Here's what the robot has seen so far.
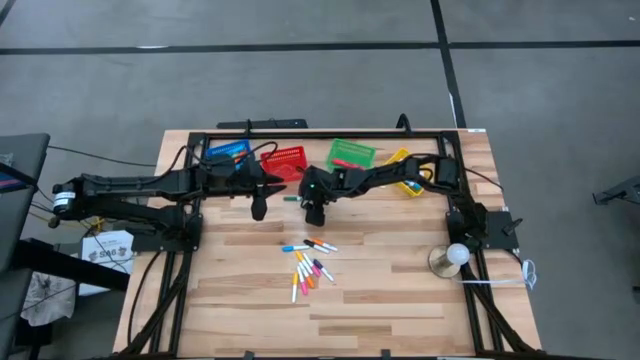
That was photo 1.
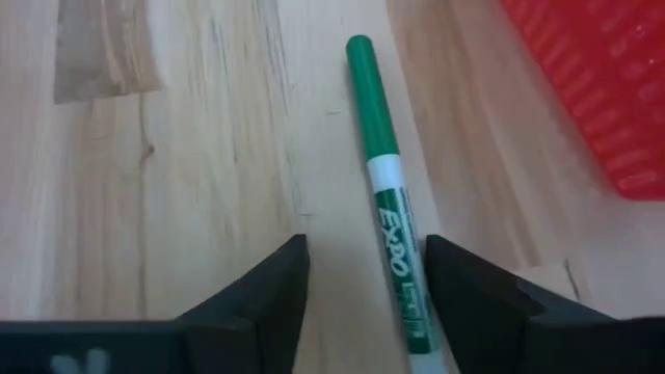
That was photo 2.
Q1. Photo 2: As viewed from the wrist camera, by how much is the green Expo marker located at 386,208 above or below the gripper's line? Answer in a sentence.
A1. Aligning the fingers with the green Expo marker located at 386,208, as seen in the wrist camera, takes a vertical move of 1.9 cm up.

